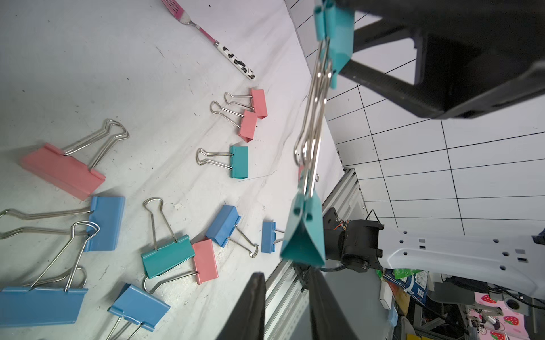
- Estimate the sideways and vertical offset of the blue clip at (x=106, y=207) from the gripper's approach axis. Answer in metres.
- left 0.174 m, then down 0.028 m
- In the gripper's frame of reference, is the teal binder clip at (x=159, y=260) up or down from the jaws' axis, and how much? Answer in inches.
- down 3.7 in
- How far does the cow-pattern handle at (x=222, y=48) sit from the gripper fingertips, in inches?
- 13.5 in
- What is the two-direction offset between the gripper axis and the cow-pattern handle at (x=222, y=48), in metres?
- left 0.099 m, then up 0.115 m
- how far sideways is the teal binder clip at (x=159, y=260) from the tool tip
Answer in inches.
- left 5.4 in
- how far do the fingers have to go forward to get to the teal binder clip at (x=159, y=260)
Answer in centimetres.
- 8.7 cm
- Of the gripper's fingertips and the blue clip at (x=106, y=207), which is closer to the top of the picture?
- the blue clip at (x=106, y=207)
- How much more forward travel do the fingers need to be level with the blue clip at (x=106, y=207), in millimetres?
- 92 mm
